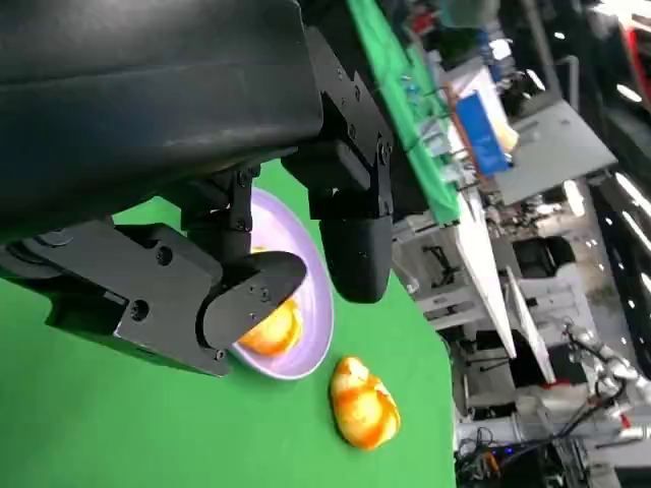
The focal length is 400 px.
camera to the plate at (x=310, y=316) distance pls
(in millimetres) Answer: ~450 mm.
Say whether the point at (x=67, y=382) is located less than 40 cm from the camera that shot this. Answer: Yes.
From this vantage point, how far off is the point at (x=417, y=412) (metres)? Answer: ~0.634 m.
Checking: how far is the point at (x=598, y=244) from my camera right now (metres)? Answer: ~4.773 m.
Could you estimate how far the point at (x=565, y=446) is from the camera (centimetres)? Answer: ~219.9 cm.
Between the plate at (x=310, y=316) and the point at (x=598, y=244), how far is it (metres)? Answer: ~5.404 m.
